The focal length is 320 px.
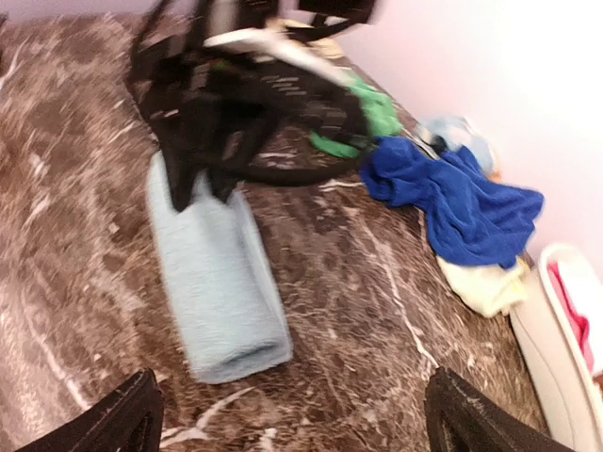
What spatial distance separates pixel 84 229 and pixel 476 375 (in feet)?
1.206

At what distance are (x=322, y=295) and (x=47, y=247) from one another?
21.2 cm

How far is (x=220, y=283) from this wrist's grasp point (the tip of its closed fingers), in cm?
7.9

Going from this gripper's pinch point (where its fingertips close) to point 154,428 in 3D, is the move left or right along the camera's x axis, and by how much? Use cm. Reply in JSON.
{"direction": "left", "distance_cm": 4.6}

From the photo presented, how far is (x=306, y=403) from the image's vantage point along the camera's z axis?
192 mm

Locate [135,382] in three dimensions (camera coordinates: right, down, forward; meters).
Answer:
(-0.046, 0.046, 0.080)

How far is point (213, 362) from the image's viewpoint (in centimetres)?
14.1

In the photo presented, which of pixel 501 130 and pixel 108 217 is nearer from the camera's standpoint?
pixel 108 217

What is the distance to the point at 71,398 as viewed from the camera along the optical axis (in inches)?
5.34

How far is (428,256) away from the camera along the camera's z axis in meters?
0.337

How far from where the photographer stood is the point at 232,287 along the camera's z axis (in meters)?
0.160

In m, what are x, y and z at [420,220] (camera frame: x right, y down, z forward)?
(0.156, -0.007, 0.374)

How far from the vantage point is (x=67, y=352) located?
0.492 feet

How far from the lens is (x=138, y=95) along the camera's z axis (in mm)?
311

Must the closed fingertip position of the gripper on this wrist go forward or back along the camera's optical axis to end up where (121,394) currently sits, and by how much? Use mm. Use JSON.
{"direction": "back", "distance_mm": 21}

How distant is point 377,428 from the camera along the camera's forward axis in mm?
196

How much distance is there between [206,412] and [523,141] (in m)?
0.609

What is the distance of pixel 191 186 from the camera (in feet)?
0.618

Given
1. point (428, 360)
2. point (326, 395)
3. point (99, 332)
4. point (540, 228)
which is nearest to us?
point (99, 332)

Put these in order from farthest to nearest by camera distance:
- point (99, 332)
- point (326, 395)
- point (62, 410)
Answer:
point (326, 395) > point (99, 332) > point (62, 410)

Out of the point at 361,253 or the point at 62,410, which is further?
the point at 361,253

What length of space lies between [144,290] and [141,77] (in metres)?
0.136

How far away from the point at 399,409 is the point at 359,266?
0.428 feet

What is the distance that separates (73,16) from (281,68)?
52.9cm

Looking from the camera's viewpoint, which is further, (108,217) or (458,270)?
(458,270)

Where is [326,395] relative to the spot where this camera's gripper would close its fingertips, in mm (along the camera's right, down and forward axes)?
(23, 64, 107)

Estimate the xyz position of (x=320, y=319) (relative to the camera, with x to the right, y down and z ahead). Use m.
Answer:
(0.021, 0.070, 0.238)
